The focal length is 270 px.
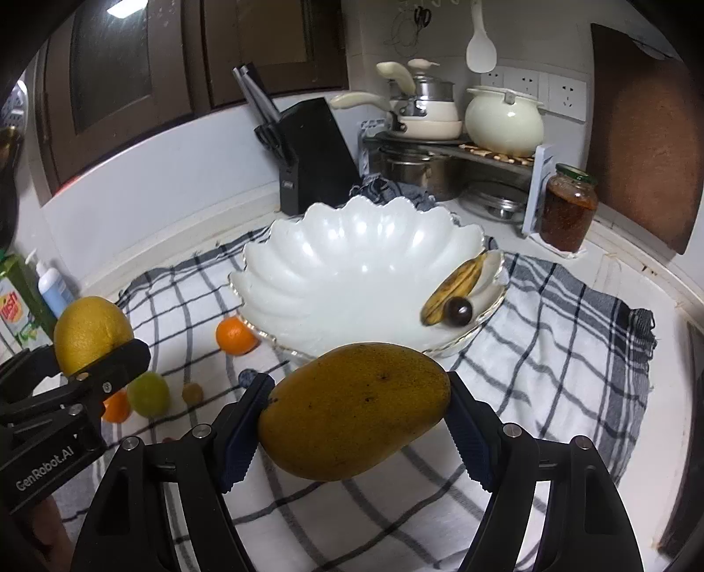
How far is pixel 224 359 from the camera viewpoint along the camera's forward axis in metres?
0.27

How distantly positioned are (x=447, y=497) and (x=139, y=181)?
63.3 centimetres

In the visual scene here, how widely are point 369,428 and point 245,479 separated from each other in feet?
0.53

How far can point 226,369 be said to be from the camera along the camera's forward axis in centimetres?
25.4

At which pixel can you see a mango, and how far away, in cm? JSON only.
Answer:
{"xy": [354, 409], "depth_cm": 8.5}

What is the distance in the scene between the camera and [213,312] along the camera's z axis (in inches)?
12.74

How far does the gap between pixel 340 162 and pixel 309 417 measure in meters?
0.51

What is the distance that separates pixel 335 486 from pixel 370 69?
2.590 feet

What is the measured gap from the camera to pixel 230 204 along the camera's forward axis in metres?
0.50

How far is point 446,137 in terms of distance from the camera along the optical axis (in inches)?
17.83

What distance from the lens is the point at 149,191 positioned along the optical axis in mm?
377

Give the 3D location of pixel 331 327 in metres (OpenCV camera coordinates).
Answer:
(-0.026, 0.026, 0.282)

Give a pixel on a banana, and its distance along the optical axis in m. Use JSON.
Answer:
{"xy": [453, 286], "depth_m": 0.260}

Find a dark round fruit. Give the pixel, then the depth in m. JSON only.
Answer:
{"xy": [458, 312], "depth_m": 0.236}

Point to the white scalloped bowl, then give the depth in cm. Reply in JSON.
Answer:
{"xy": [352, 264], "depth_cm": 36.4}

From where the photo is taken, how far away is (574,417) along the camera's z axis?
174 millimetres

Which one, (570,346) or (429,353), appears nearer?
(429,353)

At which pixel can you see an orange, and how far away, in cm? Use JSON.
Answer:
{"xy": [236, 337], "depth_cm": 24.7}

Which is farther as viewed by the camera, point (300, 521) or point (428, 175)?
point (428, 175)

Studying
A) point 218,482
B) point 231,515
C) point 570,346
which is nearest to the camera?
point 218,482

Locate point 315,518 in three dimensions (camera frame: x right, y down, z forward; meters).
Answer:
(-0.029, 0.155, 0.148)

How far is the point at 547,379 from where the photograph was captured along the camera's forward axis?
0.20 meters
